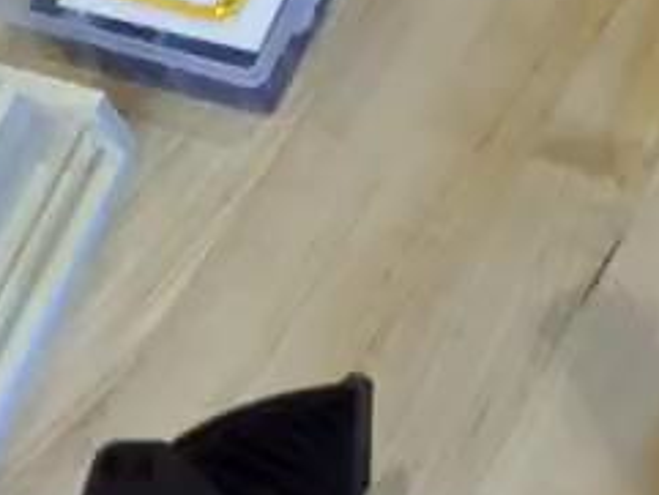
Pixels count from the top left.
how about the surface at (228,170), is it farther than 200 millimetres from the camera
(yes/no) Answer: yes
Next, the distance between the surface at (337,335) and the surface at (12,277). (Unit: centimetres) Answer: 13 centimetres
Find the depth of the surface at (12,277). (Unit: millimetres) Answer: 396 millimetres
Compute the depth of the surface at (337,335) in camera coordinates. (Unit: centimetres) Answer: 37 centimetres
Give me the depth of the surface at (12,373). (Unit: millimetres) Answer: 381 millimetres
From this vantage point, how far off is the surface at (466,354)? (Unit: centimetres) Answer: 36 centimetres
